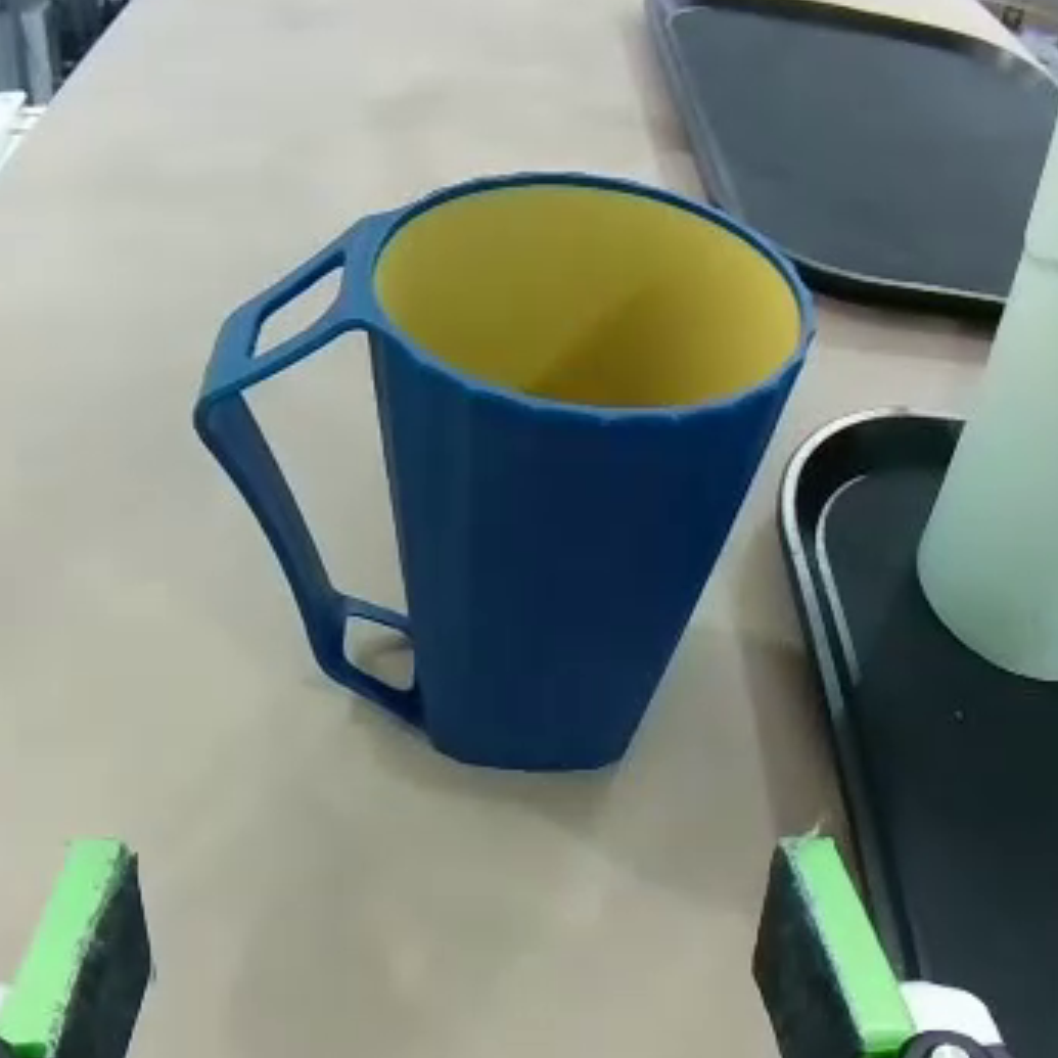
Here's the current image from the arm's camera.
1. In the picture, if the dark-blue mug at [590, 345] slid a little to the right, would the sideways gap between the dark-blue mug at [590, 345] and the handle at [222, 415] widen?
yes
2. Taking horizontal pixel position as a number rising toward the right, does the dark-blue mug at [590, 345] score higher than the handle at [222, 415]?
yes
